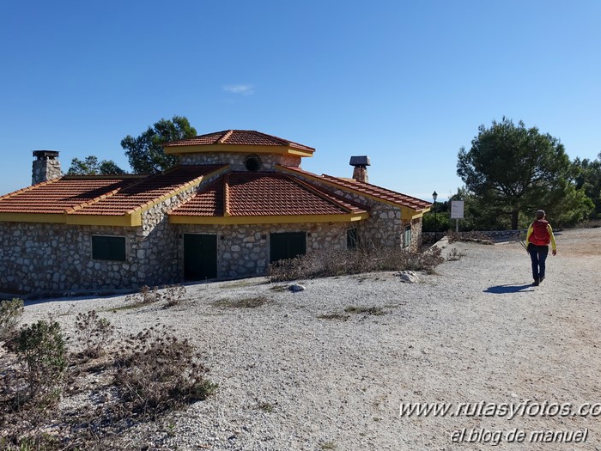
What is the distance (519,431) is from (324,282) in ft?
21.4

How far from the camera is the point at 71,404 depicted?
15.6 feet

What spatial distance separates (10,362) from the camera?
588 centimetres

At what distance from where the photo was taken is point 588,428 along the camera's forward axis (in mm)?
4230

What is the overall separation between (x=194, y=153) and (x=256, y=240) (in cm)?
526

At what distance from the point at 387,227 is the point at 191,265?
6.62m

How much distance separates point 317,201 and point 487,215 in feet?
56.6

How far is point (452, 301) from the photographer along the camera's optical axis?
891cm

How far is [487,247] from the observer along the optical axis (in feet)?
62.6

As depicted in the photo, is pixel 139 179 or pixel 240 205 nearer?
pixel 240 205

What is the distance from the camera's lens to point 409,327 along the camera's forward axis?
7079 mm

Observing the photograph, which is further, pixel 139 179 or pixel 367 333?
pixel 139 179

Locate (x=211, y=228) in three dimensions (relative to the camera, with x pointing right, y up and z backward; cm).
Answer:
(-266, -8, -1396)

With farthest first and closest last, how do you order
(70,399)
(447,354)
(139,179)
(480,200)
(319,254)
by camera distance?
(480,200), (139,179), (319,254), (447,354), (70,399)

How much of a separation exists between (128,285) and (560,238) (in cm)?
1976

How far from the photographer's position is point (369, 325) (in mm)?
7177

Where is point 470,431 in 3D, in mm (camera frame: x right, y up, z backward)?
(1526, -1854, -4188)

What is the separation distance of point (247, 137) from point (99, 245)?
699 centimetres

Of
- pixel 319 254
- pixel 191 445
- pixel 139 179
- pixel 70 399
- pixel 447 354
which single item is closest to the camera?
pixel 191 445

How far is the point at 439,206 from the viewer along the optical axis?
3330 centimetres

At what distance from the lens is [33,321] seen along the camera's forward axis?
8644mm

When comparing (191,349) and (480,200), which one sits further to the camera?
(480,200)

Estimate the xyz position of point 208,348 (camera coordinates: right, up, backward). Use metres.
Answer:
(-1.24, -1.65, -6.25)
